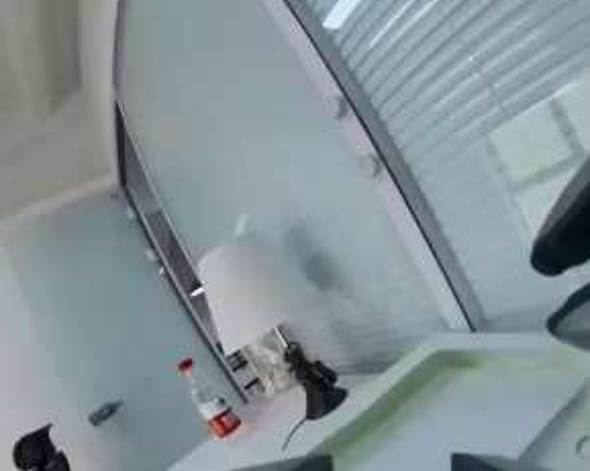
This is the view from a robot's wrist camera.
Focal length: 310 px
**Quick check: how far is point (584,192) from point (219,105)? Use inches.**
That's roughly 27in.

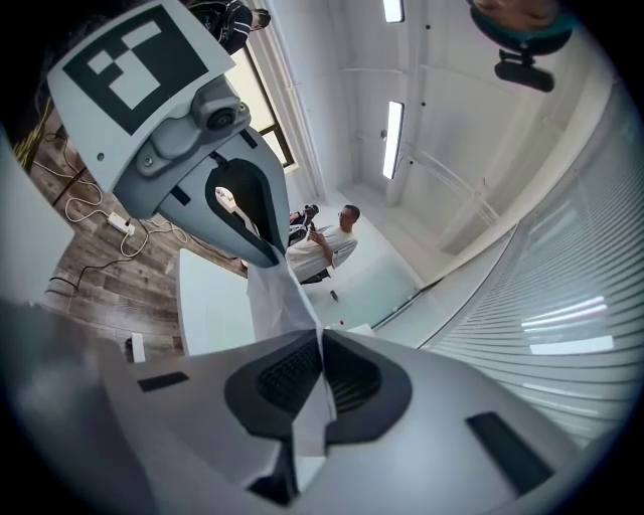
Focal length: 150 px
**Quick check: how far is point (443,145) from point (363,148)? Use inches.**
That's roughly 59in.

